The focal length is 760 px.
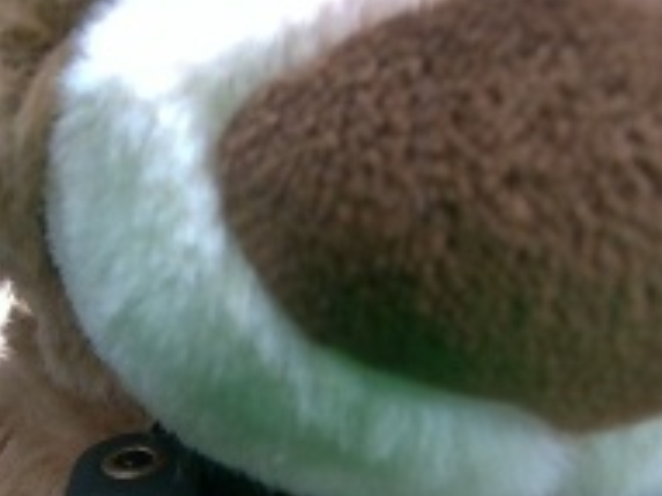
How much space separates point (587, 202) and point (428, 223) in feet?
0.034

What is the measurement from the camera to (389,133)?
5.0 centimetres

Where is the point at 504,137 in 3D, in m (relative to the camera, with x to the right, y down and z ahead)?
(0.011, -0.007, 0.049)

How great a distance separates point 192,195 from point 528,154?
0.90 inches

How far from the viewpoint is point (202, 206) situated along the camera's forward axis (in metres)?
0.053

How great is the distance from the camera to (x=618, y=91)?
0.160 feet

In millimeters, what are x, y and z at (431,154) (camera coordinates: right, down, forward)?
(7, -6, 49)

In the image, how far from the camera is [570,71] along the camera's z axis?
0.049 m

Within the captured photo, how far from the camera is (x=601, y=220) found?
0.048 metres

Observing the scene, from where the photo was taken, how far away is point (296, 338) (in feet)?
0.177

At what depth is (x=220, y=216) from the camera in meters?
0.053

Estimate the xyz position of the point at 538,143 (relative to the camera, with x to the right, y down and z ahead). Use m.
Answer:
(0.013, -0.007, 0.049)

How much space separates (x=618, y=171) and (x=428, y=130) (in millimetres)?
13

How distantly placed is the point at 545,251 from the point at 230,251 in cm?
2.2

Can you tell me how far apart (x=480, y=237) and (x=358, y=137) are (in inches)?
0.41

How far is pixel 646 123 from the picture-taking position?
0.049 meters

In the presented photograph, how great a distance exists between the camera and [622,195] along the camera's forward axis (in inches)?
1.90
